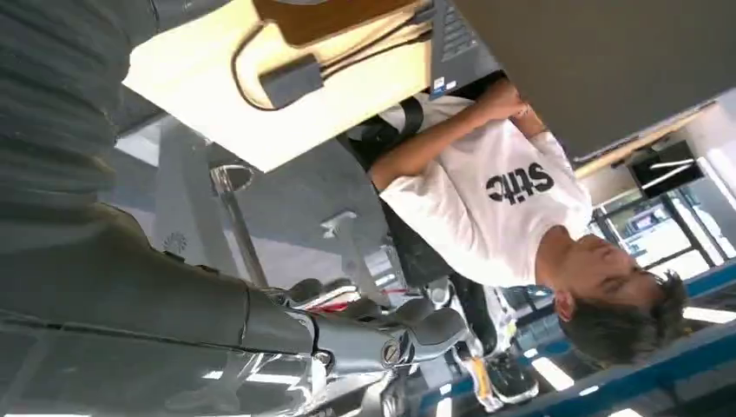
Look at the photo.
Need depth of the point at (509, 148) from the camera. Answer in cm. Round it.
Roughly 89 cm from the viewpoint.
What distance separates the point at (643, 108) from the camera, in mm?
Estimated at 286 mm.
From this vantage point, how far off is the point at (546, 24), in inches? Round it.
13 in or so.
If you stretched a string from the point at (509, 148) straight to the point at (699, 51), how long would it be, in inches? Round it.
Estimated: 24 in.
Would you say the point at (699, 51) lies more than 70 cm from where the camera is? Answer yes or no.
No
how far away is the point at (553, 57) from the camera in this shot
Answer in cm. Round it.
Close to 32 cm.
